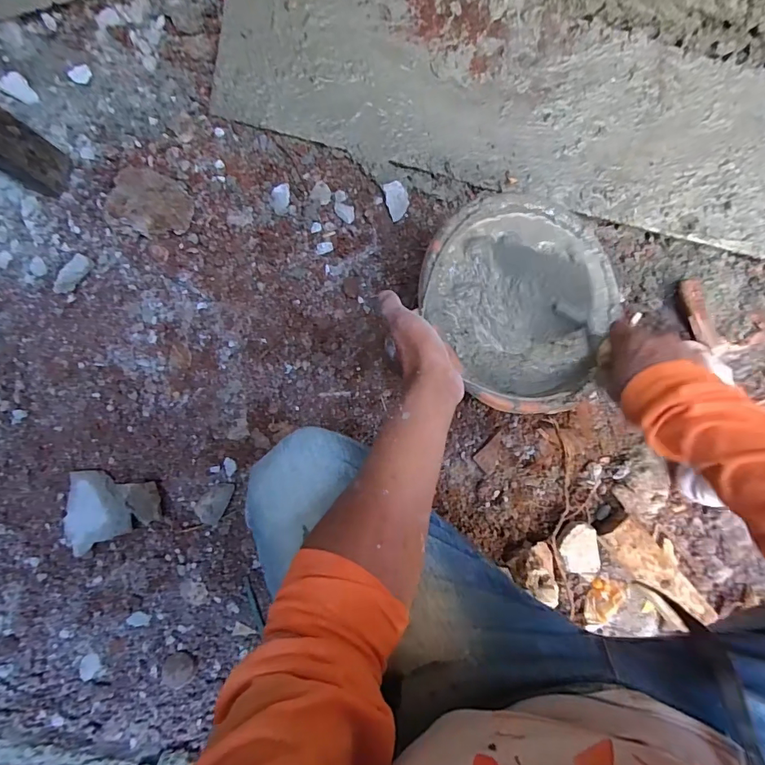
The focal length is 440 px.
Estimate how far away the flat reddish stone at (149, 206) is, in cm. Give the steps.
Opposite edges: (111, 190), (190, 225)
Actual span ~ 11.7 cm
Span in pixels = sqrt((190 - 111)**2 + (225 - 190)**2) = 86 px
Distance = focal length * actual span / span in pixels = 440 * 11.7 / 86 = 59.9 cm
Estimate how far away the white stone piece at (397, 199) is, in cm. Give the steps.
Opposite edges: (390, 182), (403, 218)
Actual span ~ 5.6 cm
Span in pixels = sqrt((403 - 390)**2 + (218 - 182)**2) = 38 px
Distance = focal length * actual span / span in pixels = 440 * 5.6 / 38 = 64.8 cm
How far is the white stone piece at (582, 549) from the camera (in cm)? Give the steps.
Opposite edges: (583, 523), (584, 576)
Actual span ~ 8.0 cm
Span in pixels = sqrt((584 - 583)**2 + (576 - 523)**2) = 53 px
Distance = focal length * actual span / span in pixels = 440 * 8.0 / 53 = 66.4 cm
